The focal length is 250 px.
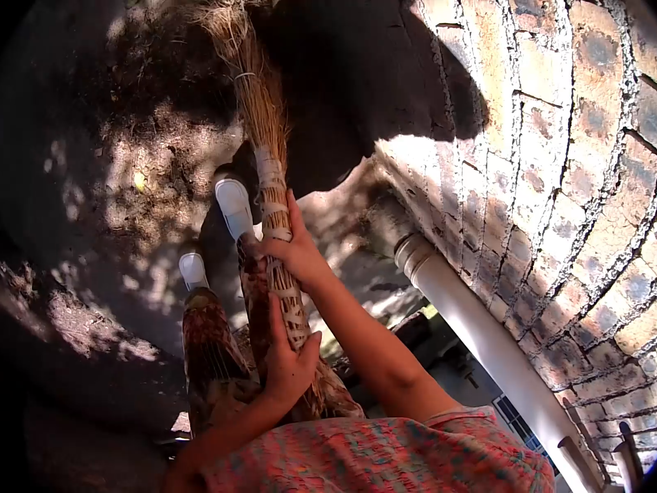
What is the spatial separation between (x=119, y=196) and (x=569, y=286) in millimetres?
1076

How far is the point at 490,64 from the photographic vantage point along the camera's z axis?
19.3 centimetres

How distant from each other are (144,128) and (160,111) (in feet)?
0.205

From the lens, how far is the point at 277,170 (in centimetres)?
37.8

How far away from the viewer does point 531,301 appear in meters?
0.377

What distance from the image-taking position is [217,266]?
33.81 inches

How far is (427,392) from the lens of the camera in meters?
0.278

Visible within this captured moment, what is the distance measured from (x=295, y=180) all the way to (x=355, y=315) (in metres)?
0.556

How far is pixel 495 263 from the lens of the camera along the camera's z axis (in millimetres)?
464

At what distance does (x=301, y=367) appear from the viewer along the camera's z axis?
30.6cm

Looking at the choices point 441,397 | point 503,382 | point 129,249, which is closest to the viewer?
point 441,397

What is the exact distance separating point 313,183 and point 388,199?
0.283 metres

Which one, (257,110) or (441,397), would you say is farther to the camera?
(257,110)

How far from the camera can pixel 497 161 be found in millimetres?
305

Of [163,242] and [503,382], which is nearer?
[503,382]

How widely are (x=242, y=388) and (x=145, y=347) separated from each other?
1033 millimetres

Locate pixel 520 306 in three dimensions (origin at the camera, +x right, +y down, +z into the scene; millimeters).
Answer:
(420, 135, 427)

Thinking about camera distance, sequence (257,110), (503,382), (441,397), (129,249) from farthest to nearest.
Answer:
(129,249) → (503,382) → (257,110) → (441,397)

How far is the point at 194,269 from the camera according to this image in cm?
76.2

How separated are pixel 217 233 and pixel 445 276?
73.5cm

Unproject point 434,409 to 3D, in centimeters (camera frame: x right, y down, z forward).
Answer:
(13.4, 20.8, 25.2)

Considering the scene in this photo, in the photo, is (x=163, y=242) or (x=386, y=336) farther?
(x=163, y=242)

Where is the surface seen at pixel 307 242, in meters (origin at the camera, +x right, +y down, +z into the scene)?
(-0.030, -0.006, 0.360)
